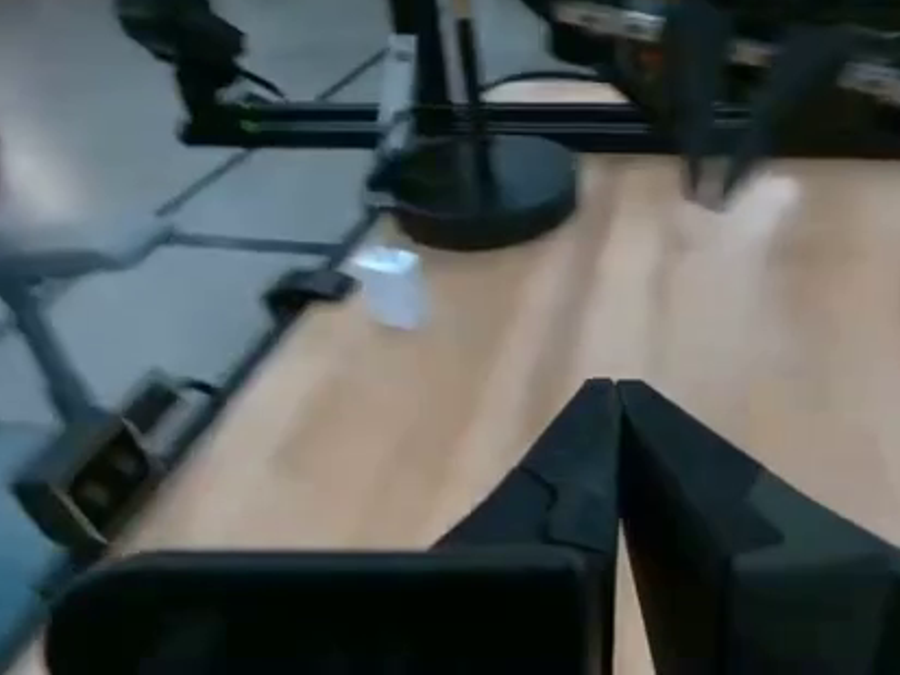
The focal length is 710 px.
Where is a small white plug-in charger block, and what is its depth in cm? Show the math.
Position in the image: (388, 271)
Endpoints: (382, 246), (399, 327)
Size in pixels = √((399 - 382)² + (327 - 246)²) = 83 px
Real size ≈ 5.1 cm
Distance from the camera = focal length × real size / size in pixels = 710 × 5.1 / 83 = 43.6 cm
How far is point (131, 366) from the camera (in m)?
1.59
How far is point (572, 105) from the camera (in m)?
0.68
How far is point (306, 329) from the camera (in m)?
0.45
